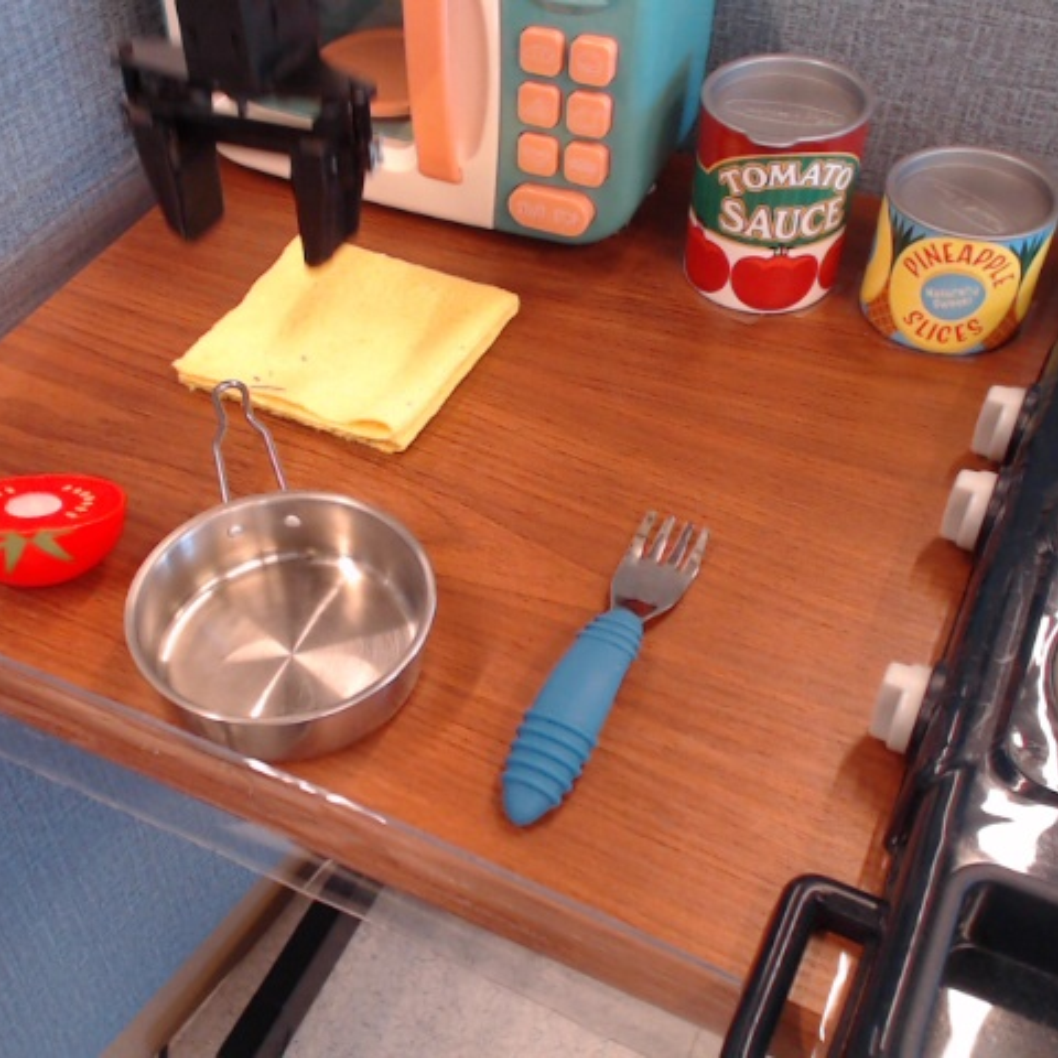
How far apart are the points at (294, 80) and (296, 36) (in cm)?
2.1
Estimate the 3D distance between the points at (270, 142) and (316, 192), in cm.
2.6
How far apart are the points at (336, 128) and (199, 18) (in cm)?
5.5
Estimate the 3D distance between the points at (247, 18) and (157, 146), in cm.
6.5
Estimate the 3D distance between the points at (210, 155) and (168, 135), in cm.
2.9
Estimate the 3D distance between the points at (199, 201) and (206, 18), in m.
0.081
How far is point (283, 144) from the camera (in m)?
0.463
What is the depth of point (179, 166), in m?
0.484
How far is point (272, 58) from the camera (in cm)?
44.9
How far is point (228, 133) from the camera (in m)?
0.470
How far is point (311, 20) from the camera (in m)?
0.466
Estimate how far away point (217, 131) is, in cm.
47.1
